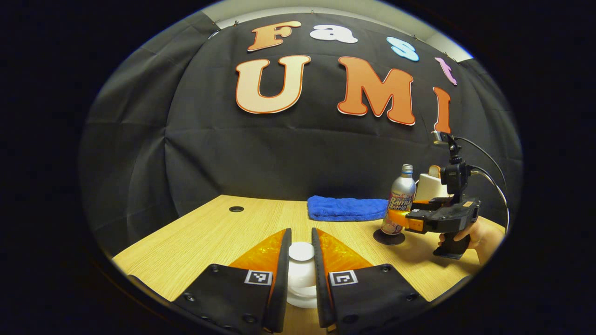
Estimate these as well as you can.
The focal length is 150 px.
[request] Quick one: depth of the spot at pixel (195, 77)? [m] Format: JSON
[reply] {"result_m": 0.455}
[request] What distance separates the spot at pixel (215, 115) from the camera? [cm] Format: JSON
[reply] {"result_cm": 53.8}
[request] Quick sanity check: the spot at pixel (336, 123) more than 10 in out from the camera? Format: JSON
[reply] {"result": true}
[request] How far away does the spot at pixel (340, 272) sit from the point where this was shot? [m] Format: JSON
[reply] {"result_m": 0.067}
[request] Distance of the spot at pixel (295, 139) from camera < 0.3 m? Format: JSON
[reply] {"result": false}
